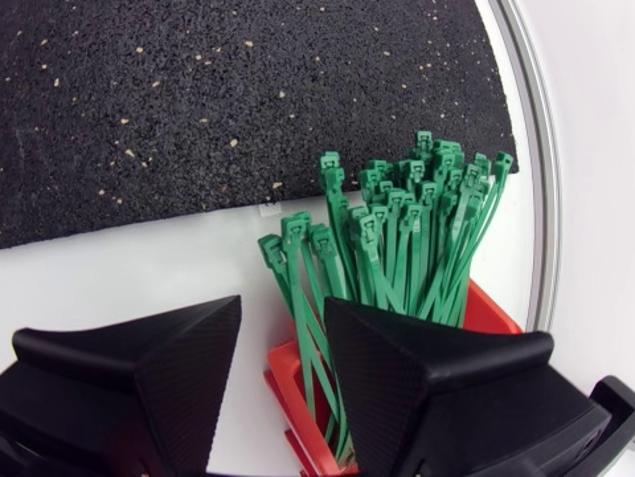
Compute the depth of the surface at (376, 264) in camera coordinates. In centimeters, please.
Around 13.1 centimeters.
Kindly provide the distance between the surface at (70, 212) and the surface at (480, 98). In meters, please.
Approximately 0.376 meters.
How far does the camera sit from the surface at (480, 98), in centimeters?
The surface at (480, 98) sits about 26.6 centimeters away.
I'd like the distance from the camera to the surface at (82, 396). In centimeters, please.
Somewhere near 3.4 centimeters.
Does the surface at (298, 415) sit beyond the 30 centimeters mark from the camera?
No.
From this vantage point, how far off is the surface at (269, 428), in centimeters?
I'd say 21.8 centimeters.
